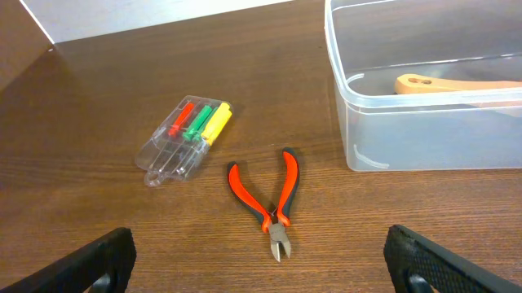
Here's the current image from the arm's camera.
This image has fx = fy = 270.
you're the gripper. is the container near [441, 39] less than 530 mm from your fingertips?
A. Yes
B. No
A. Yes
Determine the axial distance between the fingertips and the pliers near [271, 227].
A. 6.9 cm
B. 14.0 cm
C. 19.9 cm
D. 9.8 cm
D. 9.8 cm
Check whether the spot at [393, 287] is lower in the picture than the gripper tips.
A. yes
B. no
A. yes
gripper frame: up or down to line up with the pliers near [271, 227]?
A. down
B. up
A. down
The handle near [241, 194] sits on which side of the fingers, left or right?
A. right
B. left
B. left
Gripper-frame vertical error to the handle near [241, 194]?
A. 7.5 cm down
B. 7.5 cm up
A. 7.5 cm down
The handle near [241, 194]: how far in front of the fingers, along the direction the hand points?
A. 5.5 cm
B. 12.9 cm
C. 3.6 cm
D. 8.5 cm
B. 12.9 cm
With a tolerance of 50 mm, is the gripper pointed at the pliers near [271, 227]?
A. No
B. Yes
A. No
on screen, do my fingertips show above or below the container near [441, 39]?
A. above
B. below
B. below
